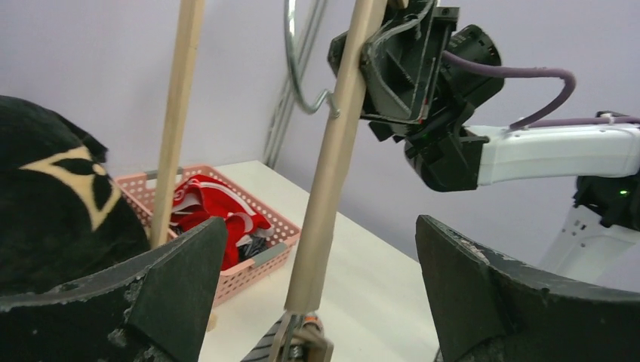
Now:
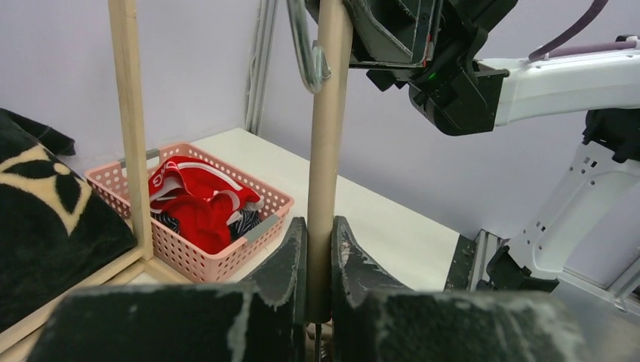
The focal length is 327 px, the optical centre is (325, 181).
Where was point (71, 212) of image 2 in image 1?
[100, 209]
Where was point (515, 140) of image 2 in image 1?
[521, 204]
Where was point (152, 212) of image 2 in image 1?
[169, 223]
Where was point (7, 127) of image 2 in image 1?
[61, 127]
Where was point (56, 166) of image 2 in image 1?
[95, 166]
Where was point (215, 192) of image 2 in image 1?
[230, 214]
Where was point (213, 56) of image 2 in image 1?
[245, 92]
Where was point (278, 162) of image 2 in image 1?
[290, 197]
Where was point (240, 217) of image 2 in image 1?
[249, 241]
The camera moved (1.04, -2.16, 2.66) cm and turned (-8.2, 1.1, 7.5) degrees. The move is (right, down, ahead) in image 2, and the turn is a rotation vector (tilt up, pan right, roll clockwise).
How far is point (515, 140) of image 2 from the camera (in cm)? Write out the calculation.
In image 1: (521, 204)
Lens distortion: small
With the camera's turn undone = (521, 204) rotated by (8.2, -1.1, -7.5) degrees = (512, 132)
Shift in y = 132 - 140 = -8 px, too small to triangulate
Depth ~ 72.1 cm
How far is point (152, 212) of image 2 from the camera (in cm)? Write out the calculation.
In image 1: (169, 223)
Lens distortion: small
With the camera's turn undone = (169, 223) rotated by (8.2, -1.1, -7.5) degrees = (167, 197)
Shift in x = 167 - 152 = 15 px
Pixels from centre = 167 - 325 = -158 px
Depth = (focal length * move right - pixels from centre * move ahead) / shift = (327 * 1.04 - (-158) * 2.66) / 15 = (340.08 - (-420.28)) / 15 = 760.36 / 15 = 50.7 cm
